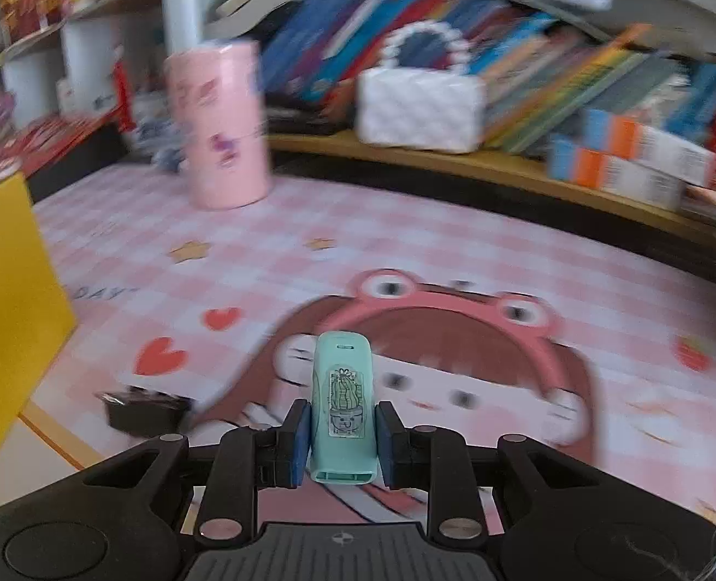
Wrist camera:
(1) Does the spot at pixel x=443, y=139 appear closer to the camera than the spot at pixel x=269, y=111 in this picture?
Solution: Yes
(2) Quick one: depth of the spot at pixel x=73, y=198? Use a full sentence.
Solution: The estimated depth of the spot at pixel x=73, y=198 from the camera is 47 cm.
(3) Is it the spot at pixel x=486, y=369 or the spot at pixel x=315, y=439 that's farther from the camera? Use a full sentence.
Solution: Depth comparison of the spot at pixel x=486, y=369 and the spot at pixel x=315, y=439: the farther is the spot at pixel x=486, y=369.
